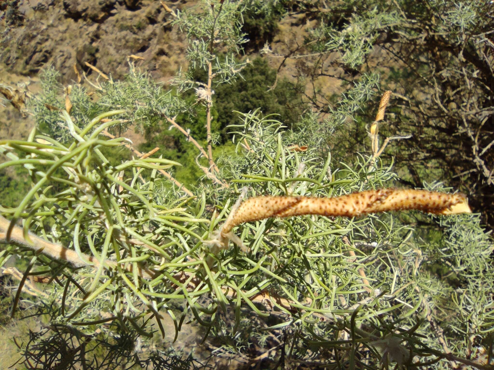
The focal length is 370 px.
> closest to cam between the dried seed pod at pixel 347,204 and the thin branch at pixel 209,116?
The dried seed pod.
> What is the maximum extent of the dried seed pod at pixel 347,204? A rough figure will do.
Around 3 in.
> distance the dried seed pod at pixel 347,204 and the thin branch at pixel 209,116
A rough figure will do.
Around 10 in.
